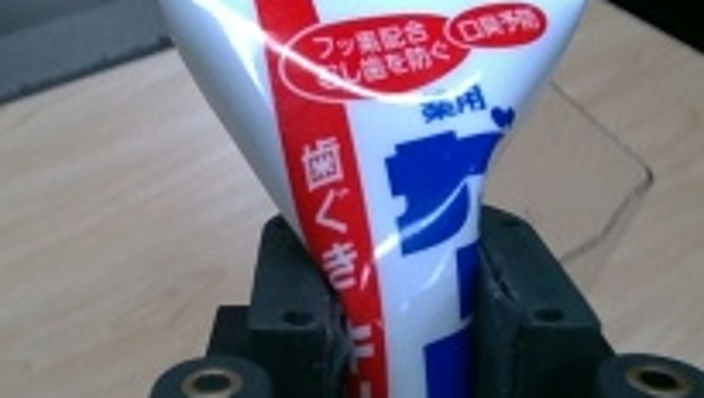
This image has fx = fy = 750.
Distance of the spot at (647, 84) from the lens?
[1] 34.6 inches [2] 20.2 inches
[2]
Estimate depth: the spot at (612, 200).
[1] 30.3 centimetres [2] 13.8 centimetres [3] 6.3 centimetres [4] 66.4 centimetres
[1]
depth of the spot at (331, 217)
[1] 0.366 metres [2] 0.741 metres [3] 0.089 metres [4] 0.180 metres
[3]
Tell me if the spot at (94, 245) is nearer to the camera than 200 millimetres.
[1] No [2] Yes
[1]
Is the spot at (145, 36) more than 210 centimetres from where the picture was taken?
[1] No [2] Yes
[1]
